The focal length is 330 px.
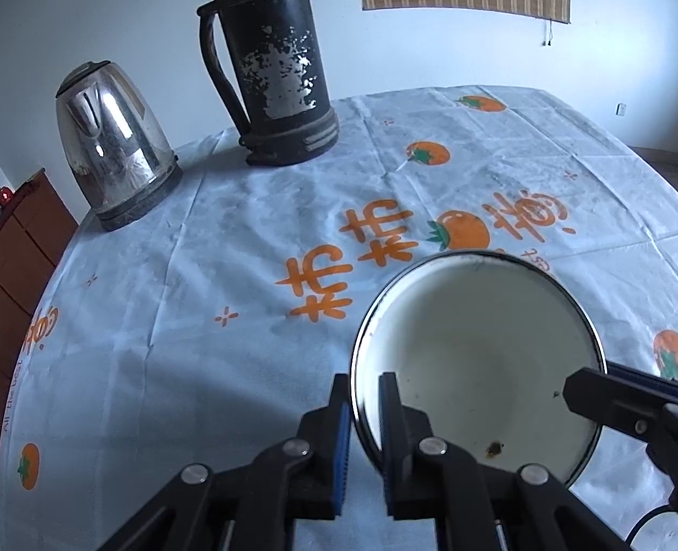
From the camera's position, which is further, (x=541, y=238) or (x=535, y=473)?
(x=541, y=238)

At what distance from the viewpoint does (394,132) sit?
426mm

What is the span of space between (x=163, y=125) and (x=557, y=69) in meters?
2.258

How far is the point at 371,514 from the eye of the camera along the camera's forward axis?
14.5 cm

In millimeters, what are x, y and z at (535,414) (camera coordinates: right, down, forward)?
(84, 59, 115)

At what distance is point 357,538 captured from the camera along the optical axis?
13.7 centimetres

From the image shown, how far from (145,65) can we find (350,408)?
1.891 metres

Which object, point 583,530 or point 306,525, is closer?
point 583,530

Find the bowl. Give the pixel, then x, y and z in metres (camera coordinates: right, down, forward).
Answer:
[482,358], at (0.067, 0.038, 0.140)

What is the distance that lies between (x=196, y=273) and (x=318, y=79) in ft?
0.877

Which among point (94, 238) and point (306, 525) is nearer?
point (306, 525)

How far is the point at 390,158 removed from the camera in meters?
0.376

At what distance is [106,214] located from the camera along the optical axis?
0.398 m

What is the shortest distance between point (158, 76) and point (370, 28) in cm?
108.3

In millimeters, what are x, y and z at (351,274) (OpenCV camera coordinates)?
(10, -1, 263)

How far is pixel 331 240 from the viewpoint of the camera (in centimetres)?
29.3

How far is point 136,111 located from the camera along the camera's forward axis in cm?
36.1

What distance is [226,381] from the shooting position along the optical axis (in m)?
0.218
